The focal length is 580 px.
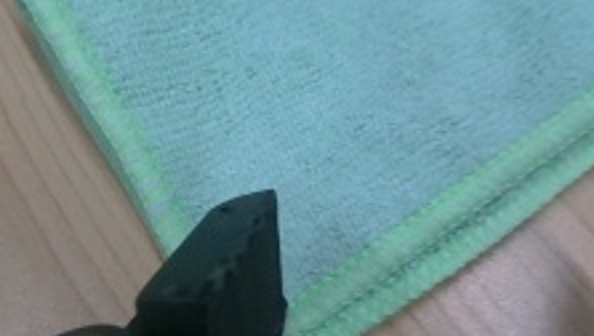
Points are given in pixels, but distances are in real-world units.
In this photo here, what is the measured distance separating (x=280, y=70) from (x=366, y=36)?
2.1 cm

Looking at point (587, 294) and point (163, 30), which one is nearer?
point (587, 294)

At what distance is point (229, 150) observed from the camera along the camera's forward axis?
0.129 meters

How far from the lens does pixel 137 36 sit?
138 mm

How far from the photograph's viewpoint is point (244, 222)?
0.272ft

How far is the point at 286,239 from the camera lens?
11.9cm

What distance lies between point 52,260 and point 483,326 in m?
0.091

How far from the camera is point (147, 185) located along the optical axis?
0.126 m

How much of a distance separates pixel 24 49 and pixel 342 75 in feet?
0.271

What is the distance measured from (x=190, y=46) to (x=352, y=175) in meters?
0.048

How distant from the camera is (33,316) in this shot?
127mm

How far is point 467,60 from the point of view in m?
0.128

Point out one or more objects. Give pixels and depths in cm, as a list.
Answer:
- cloth (411, 78): 12.9 cm

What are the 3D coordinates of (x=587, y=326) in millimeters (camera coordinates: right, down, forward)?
(57, 31, 105)

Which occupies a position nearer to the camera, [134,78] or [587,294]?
[587,294]

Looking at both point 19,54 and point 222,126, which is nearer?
point 222,126

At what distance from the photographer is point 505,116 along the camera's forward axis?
0.121 metres

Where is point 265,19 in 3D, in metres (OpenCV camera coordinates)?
(-0.007, -0.034, 0.140)
